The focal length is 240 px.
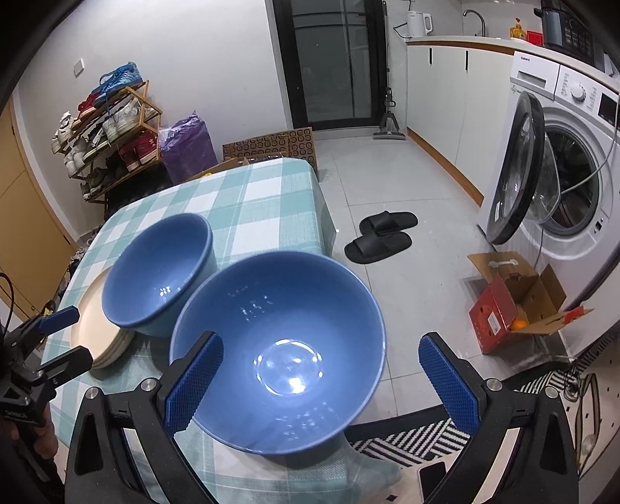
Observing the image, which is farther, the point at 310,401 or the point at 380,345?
the point at 310,401

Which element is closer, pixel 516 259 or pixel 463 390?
pixel 463 390

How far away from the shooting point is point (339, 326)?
0.698 feet

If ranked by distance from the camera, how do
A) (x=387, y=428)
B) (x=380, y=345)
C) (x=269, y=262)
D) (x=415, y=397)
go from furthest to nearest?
(x=415, y=397) → (x=387, y=428) → (x=269, y=262) → (x=380, y=345)

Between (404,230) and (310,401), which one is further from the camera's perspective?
(404,230)

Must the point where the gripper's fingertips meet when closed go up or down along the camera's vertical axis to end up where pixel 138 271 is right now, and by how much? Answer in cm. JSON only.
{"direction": "up", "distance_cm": 3.1}

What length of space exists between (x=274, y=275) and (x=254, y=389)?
0.372 ft

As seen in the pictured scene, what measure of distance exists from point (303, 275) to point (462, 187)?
4.462 feet

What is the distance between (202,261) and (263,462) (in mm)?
204

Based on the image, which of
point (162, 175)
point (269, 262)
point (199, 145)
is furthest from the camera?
point (162, 175)

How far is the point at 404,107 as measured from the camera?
1539 mm

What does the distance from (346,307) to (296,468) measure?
16.3 centimetres

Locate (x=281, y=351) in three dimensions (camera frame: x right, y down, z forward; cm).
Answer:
(-4.0, 8.5, 22.9)

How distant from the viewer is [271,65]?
0.82m

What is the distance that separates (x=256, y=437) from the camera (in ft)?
0.42

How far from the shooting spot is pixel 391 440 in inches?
19.21

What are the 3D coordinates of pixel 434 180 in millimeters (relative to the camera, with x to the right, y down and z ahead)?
(679, -525, 1243)

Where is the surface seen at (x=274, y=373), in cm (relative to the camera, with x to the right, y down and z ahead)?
(-4.7, 10.5, 21.6)

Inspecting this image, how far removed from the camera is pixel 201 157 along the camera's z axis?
37.96 inches

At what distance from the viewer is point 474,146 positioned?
917 millimetres

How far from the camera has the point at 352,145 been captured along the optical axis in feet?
5.37

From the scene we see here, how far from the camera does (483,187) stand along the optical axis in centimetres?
95.5

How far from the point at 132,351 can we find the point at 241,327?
0.20m

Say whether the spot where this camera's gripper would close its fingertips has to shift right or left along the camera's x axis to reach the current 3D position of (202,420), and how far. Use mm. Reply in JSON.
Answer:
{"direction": "left", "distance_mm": 83}

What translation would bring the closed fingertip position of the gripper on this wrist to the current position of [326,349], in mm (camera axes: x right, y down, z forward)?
(4, 42, 89)

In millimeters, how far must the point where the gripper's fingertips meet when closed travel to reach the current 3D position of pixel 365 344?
59

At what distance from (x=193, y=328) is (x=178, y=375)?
13.1cm
